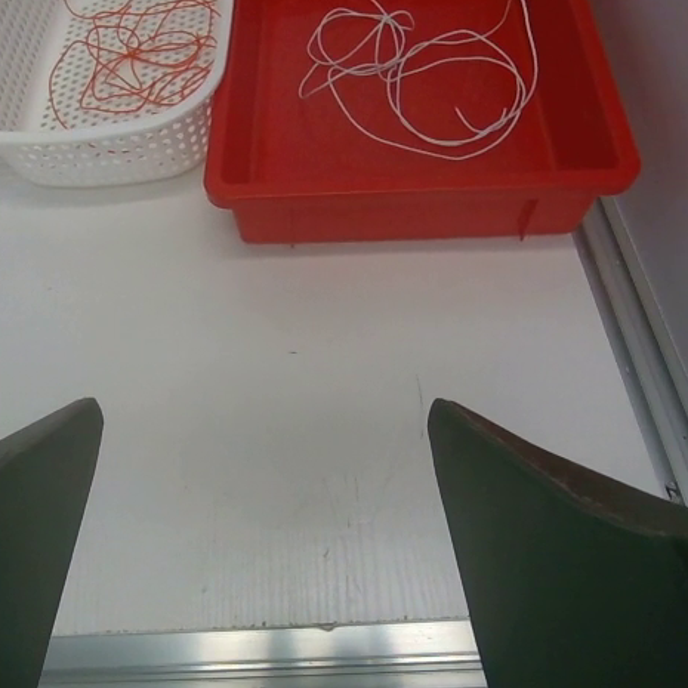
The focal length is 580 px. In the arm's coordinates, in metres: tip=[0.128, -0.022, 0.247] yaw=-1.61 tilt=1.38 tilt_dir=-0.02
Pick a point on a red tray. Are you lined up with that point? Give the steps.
Red tray: pixel (302, 169)
Where the gripper would land if lowered straight down: (305, 557)
Gap right in the image ≈ 0.009 m
Gap up in the image ≈ 0.318 m
Image right, in the arm's axes = (cos(yaw), sin(yaw)) = (cos(-1.61), sin(-1.61)) = (-0.039, -0.999)
Image up, in the arm's axes = (-sin(yaw), cos(yaw)) = (0.999, -0.039)
Move = gap right · image right + gap up · image up = 0.009 · (-0.039, -0.999) + 0.318 · (0.999, -0.039) = (0.317, -0.021) m
New position = tip + move = (0.128, -0.022) + (0.317, -0.021) = (0.445, -0.043) m
Length of the move = √(0.317² + (-0.021)²) = 0.318 m
Lined up (within 0.02 m)? 0.318 ≥ 0.02, so no
